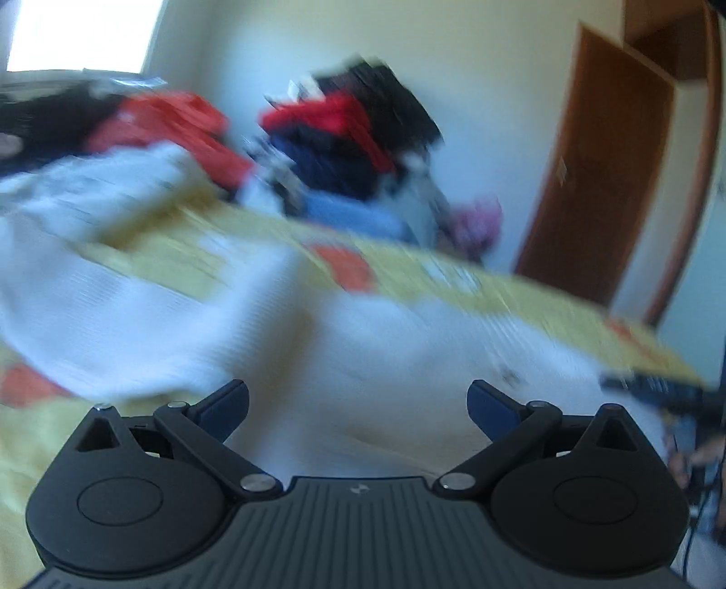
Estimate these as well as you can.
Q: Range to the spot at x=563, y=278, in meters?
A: Somewhere near 2.1 meters.
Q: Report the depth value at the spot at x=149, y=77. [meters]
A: Estimated at 1.6 meters.
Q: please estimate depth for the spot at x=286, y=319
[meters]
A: That's 0.2 meters.
